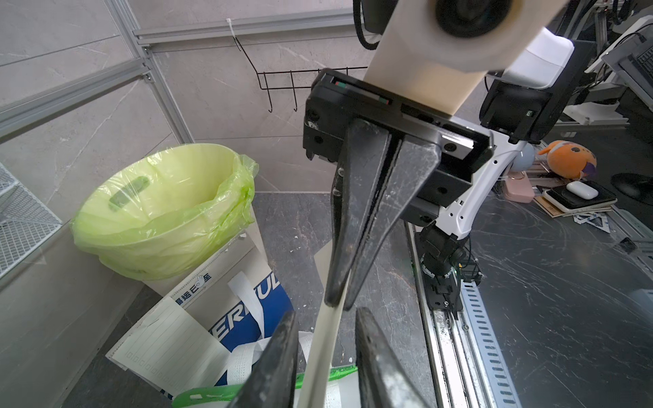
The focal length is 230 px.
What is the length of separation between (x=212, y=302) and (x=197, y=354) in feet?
0.20

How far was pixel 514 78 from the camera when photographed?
0.932ft

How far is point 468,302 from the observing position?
511mm

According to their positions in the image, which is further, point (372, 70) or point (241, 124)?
point (241, 124)

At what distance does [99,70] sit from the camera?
0.54 m

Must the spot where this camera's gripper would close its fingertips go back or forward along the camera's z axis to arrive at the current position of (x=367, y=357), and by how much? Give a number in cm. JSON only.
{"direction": "back", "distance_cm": 2.2}

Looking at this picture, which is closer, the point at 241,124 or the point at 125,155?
the point at 125,155

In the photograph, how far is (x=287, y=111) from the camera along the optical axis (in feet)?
2.31

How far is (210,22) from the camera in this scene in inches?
22.14

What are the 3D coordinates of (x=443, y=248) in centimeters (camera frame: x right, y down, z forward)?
(24.2, 10.2, 46.8)

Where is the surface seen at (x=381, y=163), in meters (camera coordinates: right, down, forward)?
(0.027, -0.015, 0.110)

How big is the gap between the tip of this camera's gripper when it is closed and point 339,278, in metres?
0.02

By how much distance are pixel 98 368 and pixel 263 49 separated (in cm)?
77.7

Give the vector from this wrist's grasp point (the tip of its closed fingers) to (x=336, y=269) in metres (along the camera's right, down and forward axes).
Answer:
(0.005, -0.020, 0.004)

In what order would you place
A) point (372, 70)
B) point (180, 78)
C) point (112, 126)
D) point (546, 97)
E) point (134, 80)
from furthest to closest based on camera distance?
point (180, 78) > point (134, 80) > point (112, 126) > point (546, 97) > point (372, 70)

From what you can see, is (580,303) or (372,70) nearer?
(372,70)

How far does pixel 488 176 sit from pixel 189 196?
617 millimetres

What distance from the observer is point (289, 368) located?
80 mm

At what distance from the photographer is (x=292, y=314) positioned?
0.304 ft

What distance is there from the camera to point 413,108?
0.13 metres

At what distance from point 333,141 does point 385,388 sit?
11.2cm

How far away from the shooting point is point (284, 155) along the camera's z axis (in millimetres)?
805

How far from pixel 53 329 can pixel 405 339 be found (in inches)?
27.86

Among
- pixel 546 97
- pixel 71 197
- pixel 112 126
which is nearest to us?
pixel 546 97

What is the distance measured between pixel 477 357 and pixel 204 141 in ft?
3.06

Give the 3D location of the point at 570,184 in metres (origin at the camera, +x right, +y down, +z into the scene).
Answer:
(0.710, -0.027, 0.662)

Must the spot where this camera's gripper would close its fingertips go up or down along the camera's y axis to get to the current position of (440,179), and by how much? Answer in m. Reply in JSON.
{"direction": "up", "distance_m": 0.059}
